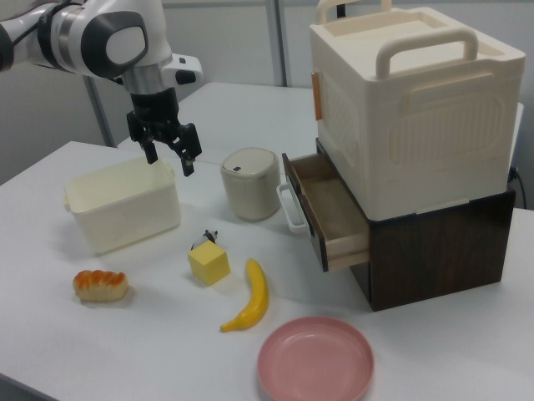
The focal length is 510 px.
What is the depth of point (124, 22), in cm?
70.8
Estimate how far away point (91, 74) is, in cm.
72.2
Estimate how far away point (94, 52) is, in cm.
69.0
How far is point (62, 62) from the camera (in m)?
0.725
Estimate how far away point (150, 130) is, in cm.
89.2
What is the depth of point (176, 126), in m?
0.872
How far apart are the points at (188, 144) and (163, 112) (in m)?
0.066
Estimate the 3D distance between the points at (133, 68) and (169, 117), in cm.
10.5
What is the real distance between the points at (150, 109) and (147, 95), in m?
0.027
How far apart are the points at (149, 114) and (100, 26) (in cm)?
18.6
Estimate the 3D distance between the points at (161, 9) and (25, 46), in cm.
20.4
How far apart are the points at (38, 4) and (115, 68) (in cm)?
16.0
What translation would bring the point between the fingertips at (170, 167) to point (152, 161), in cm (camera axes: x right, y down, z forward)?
-3.8, -1.2, 1.7
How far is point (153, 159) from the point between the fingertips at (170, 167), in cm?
4.4
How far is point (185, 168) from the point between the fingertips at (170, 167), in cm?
5.3
